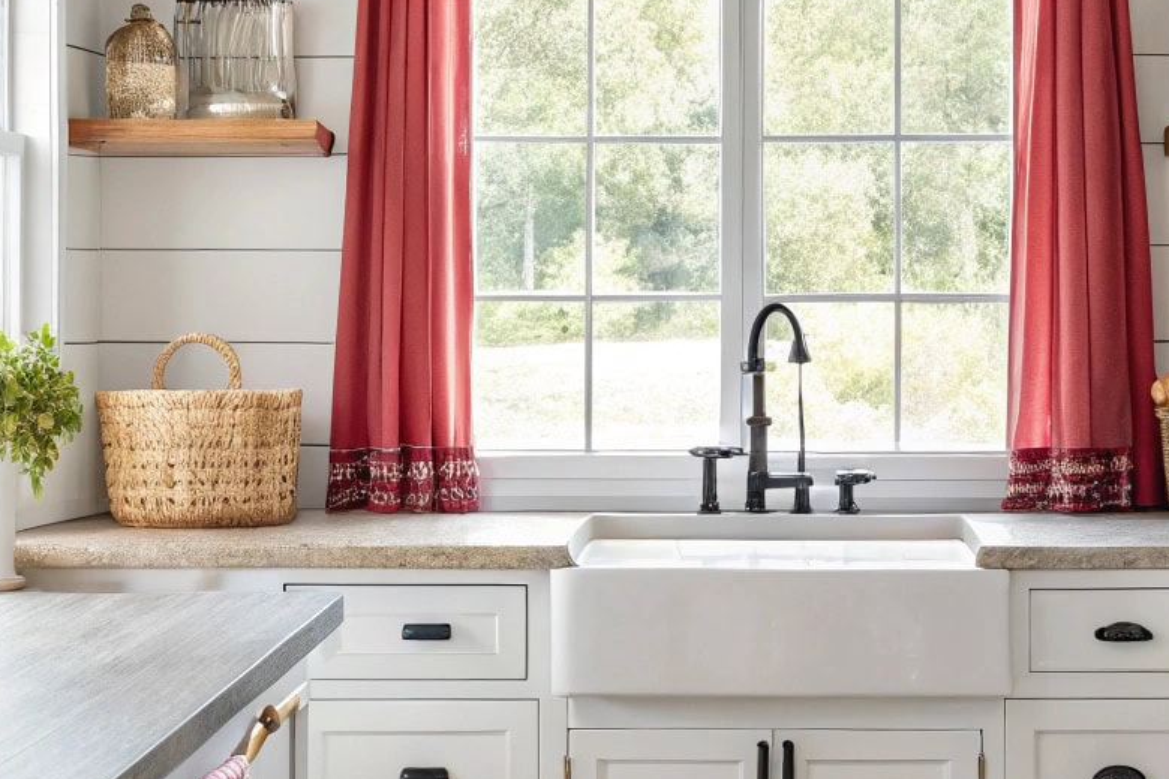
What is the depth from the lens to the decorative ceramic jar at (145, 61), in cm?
359.4
